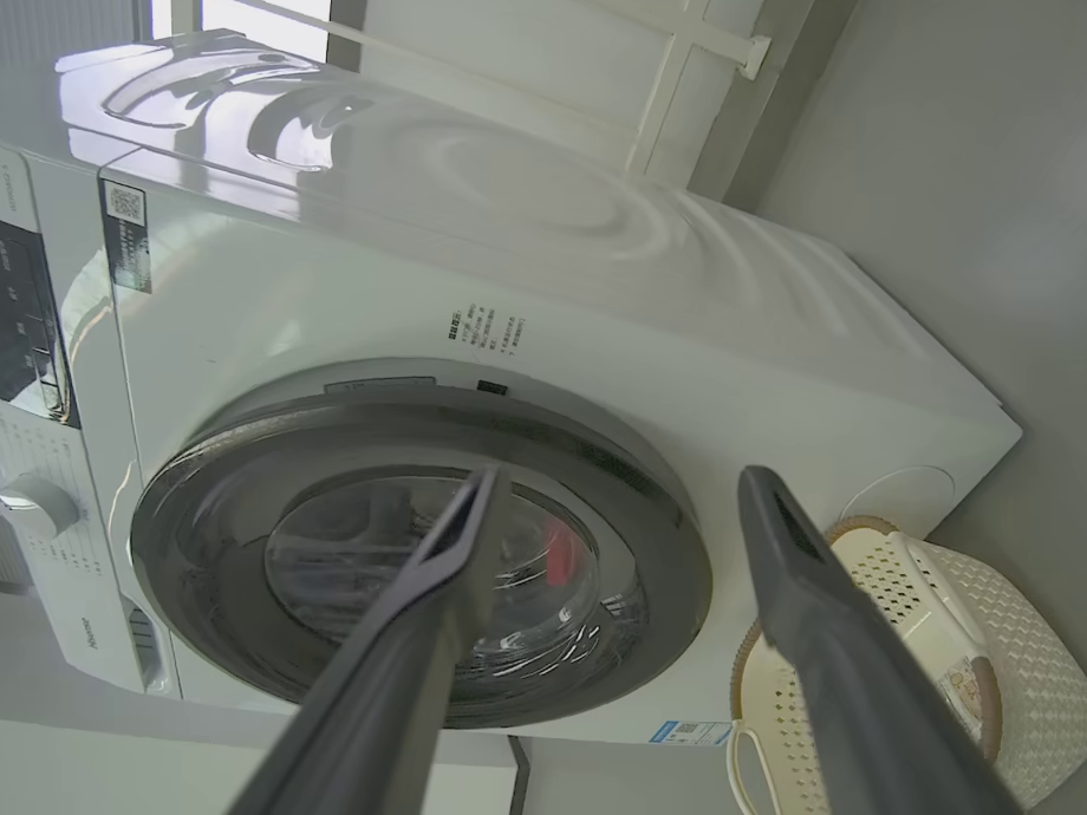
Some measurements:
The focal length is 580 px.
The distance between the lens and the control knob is 435mm.
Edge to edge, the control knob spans 57mm.
